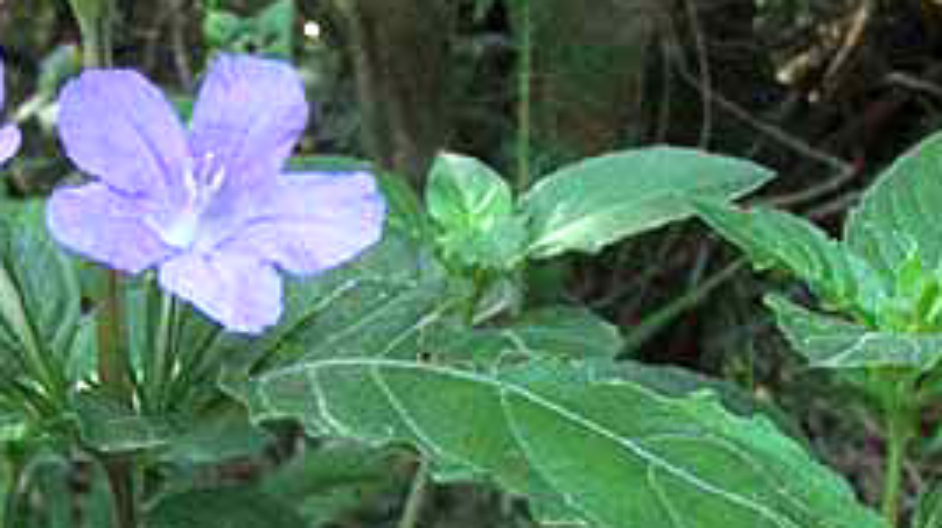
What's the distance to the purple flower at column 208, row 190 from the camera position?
approx. 16.8 in
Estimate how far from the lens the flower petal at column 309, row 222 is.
approx. 16.8 in
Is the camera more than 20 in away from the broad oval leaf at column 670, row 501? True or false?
false
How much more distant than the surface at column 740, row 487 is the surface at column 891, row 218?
approx. 4.6 in
